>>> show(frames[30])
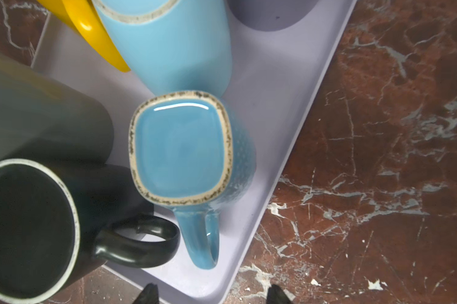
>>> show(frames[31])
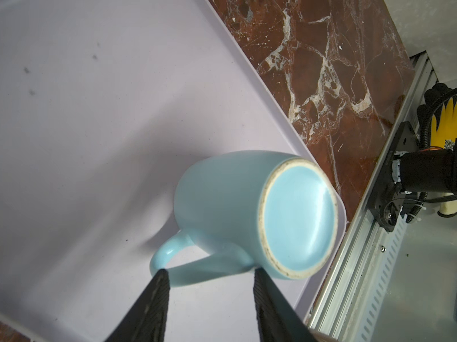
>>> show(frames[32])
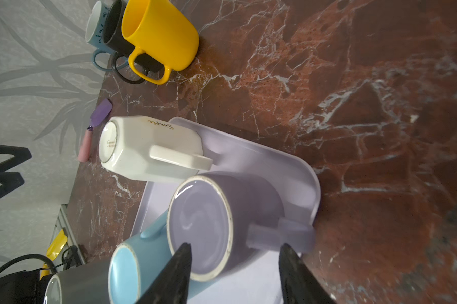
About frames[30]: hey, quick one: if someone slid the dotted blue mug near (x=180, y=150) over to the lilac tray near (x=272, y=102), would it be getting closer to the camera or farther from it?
farther

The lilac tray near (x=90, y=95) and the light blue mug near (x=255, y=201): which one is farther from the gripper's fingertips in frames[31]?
lilac tray

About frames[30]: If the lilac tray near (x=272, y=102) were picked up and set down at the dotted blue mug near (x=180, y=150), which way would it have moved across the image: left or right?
left

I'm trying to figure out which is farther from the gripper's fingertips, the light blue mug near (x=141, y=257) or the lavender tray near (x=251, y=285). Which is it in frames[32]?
lavender tray

